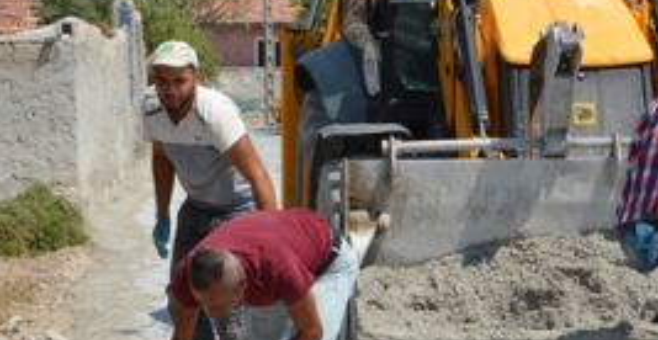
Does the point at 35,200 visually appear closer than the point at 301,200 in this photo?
No

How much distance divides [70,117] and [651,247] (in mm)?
9227

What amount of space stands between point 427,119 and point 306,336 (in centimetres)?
368

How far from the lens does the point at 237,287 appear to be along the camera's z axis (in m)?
5.64

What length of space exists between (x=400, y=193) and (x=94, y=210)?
9.31m

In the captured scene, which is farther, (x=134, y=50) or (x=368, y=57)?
(x=134, y=50)

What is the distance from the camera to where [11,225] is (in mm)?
14676

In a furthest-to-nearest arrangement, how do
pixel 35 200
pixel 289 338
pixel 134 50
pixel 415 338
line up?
pixel 134 50, pixel 35 200, pixel 415 338, pixel 289 338

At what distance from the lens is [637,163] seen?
7352 mm

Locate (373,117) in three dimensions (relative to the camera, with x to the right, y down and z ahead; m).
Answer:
(0.25, -0.30, 9.51)

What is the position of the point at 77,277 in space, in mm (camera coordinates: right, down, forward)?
(-2021, 861, 13515)

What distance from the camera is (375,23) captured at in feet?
30.7

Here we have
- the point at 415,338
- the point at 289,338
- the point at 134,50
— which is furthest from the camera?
the point at 134,50

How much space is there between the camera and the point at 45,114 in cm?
1565

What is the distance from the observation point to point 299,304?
590cm

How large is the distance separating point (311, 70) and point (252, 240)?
3.94 m

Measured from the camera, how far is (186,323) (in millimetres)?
6131

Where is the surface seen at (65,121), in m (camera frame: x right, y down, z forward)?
(-2.45, -0.45, 15.67)

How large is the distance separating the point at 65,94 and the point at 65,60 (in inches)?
12.6

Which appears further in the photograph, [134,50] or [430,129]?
[134,50]

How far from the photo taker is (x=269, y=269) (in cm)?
586

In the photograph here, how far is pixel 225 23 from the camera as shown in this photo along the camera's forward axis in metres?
53.9

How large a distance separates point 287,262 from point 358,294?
1978mm
